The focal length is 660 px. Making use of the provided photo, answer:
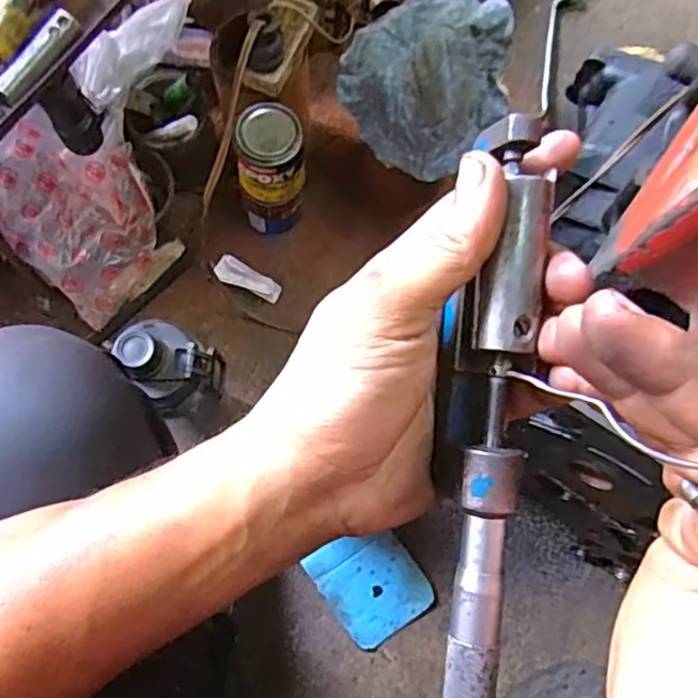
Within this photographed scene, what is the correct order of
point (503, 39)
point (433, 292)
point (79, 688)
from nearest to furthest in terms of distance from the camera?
point (433, 292), point (79, 688), point (503, 39)

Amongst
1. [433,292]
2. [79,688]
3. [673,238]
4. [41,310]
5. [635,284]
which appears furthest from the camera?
[41,310]

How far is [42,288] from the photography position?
745 millimetres

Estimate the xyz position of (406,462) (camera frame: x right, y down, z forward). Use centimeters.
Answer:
(1.9, 4.0, 23.1)

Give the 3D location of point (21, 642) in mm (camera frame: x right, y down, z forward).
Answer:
(-115, 103, 216)

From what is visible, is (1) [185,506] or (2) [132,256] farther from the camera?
(2) [132,256]

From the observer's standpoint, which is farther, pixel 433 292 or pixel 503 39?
pixel 503 39

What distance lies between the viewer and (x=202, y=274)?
0.762 m

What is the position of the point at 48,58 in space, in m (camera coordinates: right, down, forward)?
(-0.195, -0.186, 0.425)

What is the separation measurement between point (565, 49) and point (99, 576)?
0.892 m

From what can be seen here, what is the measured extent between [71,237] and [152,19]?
23.5 cm

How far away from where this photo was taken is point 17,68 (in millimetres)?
414

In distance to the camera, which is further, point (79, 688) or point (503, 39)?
point (503, 39)

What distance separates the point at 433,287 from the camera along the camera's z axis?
21.1 centimetres

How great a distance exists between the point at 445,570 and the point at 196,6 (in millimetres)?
670

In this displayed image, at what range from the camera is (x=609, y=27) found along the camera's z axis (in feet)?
2.981

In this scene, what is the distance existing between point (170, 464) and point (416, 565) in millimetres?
496

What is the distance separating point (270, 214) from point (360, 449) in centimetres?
57.5

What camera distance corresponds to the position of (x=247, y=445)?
225mm

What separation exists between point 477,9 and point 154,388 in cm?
43.8

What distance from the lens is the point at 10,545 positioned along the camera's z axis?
0.772 ft

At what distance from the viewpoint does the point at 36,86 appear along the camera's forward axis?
0.425 metres

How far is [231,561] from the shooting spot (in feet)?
0.738
